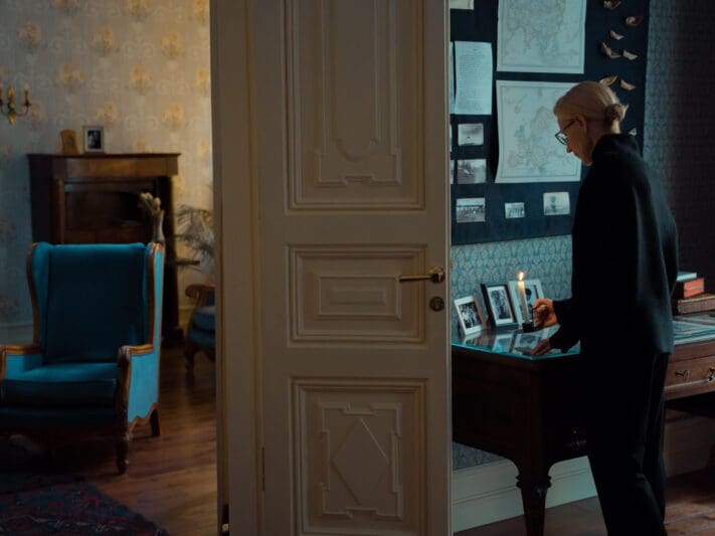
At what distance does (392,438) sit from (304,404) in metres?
0.31

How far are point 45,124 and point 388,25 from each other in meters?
5.14

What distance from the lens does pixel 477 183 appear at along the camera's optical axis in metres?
4.02

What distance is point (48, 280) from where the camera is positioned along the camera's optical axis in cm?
540

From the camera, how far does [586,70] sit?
13.9 feet

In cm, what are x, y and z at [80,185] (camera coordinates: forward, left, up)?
(773, 207, 62)

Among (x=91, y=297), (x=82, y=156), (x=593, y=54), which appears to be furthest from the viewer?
(x=82, y=156)

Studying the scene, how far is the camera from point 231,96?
3412 millimetres

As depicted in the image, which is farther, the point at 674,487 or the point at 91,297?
the point at 91,297

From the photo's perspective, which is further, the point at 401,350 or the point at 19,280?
the point at 19,280

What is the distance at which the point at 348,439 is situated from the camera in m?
3.40

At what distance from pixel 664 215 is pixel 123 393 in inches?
112

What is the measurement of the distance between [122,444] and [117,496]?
0.40 metres

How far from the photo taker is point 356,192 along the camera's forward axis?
3.33m

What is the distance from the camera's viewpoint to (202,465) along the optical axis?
5.01 metres

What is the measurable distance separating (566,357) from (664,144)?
164 cm

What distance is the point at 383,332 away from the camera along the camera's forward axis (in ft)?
11.0

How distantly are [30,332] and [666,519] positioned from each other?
5.33 m

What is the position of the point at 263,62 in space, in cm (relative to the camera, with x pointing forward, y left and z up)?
(331, 30, 66)

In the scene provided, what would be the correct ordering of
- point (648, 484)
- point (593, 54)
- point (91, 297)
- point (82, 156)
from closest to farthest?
point (648, 484) → point (593, 54) → point (91, 297) → point (82, 156)

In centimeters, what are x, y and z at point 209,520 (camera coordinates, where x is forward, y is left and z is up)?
(421, 60, -103)

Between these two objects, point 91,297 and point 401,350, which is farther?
point 91,297

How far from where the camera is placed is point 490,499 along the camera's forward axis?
13.6 feet
